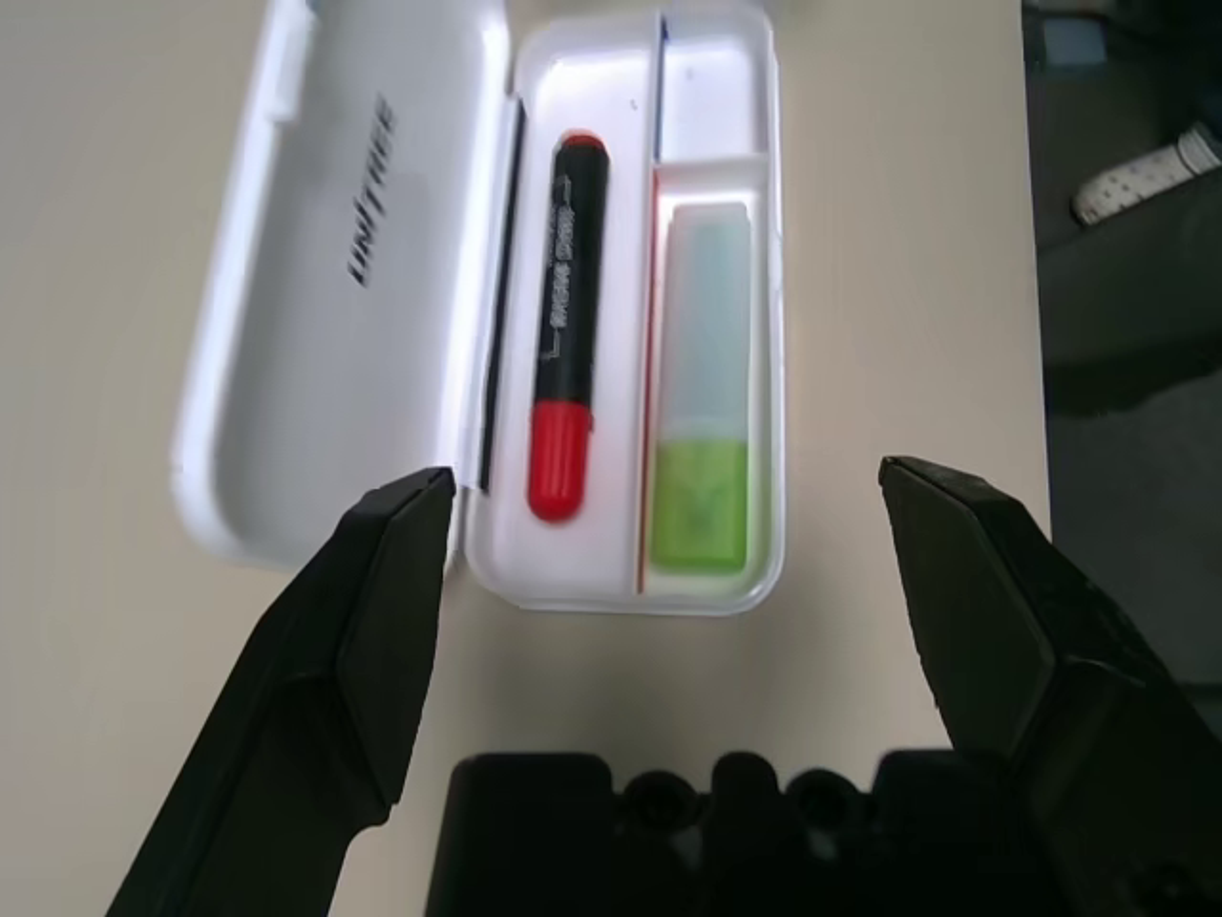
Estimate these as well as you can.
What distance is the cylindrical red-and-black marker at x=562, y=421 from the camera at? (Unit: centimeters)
Approximately 21.5 cm.
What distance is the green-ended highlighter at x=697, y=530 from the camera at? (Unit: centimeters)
Approximately 20.8 cm.
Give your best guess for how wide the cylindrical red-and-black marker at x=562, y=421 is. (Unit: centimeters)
Approximately 1.6 cm.
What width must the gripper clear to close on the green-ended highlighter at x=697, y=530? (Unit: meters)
Approximately 0.025 m.
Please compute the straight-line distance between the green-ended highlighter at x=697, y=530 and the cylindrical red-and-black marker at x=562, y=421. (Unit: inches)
Approximately 1.9 in.
